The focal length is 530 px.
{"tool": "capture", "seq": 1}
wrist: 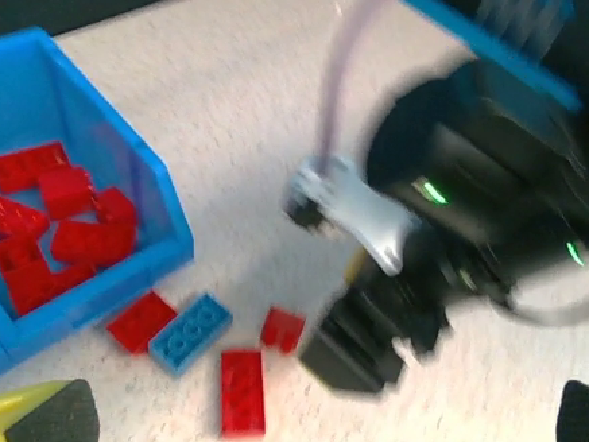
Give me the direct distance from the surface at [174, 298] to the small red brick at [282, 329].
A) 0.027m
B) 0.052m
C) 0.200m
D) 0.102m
D
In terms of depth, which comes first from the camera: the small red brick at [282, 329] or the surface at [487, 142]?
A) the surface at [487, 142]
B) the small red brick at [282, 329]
A
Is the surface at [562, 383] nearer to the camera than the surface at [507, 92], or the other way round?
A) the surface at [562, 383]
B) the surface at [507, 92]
B
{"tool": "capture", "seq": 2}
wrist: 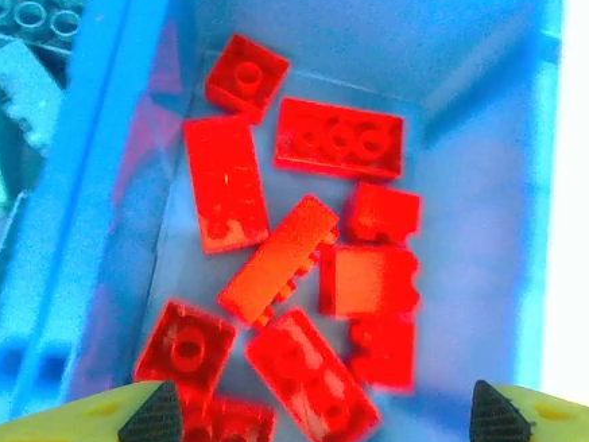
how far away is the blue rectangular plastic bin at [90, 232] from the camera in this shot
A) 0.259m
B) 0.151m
B
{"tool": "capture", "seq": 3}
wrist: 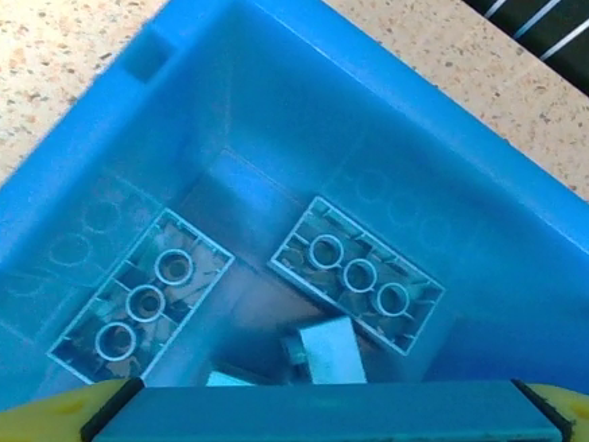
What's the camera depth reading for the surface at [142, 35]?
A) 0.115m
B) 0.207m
A
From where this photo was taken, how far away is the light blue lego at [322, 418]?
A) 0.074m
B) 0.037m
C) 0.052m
A
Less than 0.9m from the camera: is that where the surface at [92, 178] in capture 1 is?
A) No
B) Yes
B
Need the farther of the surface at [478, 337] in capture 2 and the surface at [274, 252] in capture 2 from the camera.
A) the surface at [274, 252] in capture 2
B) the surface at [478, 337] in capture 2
A
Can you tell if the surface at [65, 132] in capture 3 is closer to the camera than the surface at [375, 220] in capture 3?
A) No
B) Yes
B
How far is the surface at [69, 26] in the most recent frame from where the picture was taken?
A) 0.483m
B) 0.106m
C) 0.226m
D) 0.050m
C
